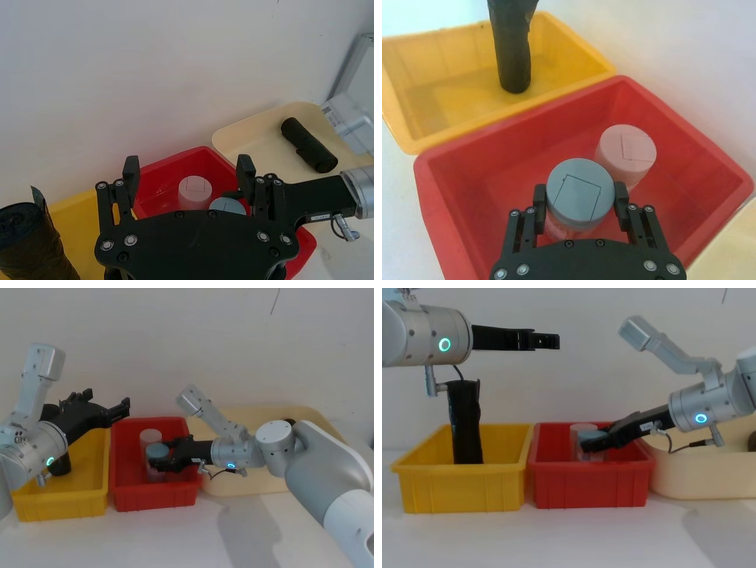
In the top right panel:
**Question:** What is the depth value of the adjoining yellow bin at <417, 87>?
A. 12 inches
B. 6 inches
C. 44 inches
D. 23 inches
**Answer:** A

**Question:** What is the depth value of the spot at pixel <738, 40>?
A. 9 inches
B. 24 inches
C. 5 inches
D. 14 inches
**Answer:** A

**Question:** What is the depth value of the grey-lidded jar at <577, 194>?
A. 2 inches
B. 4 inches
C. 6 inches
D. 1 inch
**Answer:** C

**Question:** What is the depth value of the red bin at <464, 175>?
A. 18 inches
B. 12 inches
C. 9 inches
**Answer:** C

